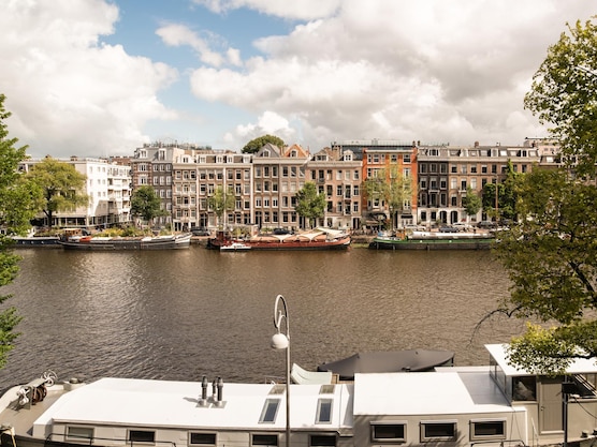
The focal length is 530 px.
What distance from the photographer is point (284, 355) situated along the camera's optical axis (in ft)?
97.5

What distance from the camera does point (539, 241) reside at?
13922mm

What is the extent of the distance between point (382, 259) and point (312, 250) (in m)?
12.7

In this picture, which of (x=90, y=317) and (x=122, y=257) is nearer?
(x=90, y=317)

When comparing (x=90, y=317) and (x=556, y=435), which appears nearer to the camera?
(x=556, y=435)

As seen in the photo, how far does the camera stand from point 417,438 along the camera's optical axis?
15.8m

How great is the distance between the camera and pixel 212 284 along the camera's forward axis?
160 feet

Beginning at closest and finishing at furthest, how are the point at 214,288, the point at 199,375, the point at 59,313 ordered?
the point at 199,375, the point at 59,313, the point at 214,288

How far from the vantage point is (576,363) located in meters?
16.2

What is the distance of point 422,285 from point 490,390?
97.7 ft

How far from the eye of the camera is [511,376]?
16.1 metres

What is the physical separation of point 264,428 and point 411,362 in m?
9.62

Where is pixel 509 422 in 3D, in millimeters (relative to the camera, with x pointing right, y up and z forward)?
(6348, -6008, 15783)

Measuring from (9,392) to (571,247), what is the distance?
20.5 metres

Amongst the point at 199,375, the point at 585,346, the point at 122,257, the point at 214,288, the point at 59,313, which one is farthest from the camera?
the point at 122,257

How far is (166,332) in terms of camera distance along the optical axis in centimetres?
3379

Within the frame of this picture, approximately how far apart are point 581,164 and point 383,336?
20.5 metres

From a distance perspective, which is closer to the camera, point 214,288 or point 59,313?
point 59,313

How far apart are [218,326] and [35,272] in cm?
3200

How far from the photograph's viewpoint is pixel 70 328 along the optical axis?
35.3 metres

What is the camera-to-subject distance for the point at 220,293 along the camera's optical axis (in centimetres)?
4488

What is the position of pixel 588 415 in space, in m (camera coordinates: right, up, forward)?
(8.69, -5.75, 15.64)

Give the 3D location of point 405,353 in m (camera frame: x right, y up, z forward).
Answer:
(4.94, -6.00, 24.33)
